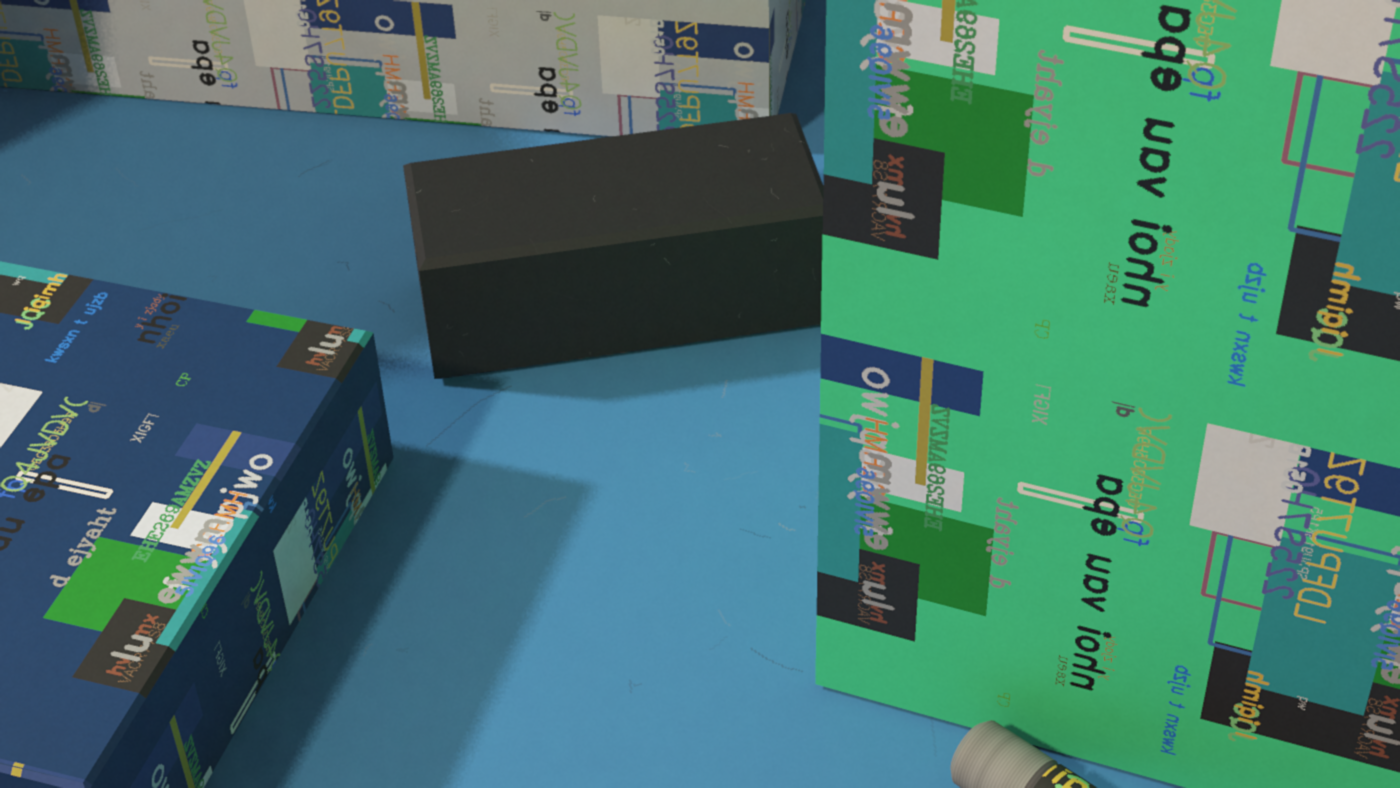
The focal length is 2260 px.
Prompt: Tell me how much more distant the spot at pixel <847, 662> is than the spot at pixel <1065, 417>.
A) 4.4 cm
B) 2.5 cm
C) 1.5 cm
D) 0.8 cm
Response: A) 4.4 cm

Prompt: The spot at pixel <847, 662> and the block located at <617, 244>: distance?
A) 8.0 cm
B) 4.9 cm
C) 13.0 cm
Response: A) 8.0 cm

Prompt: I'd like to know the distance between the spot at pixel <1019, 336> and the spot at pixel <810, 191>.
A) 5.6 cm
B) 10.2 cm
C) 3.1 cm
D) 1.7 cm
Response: B) 10.2 cm

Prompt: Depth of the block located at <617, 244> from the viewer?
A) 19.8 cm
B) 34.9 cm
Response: B) 34.9 cm

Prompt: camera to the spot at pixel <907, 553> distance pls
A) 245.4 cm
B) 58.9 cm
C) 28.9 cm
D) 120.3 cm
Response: C) 28.9 cm

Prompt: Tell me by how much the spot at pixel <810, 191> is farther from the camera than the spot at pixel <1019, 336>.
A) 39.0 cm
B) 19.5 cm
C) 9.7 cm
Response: C) 9.7 cm

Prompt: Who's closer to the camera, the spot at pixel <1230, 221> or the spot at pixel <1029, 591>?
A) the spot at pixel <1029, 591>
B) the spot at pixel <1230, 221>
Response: B) the spot at pixel <1230, 221>

